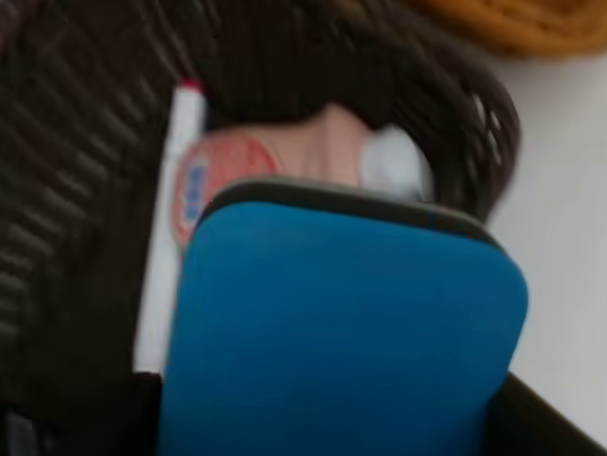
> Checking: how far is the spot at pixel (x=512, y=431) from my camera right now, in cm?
9.8
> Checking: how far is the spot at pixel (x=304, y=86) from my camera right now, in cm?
29.2
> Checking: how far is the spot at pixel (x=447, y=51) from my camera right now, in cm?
22.9
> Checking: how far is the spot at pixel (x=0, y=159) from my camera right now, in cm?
28.3
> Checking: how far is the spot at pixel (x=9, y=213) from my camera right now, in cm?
29.6
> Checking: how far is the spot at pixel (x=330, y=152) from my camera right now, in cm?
25.5
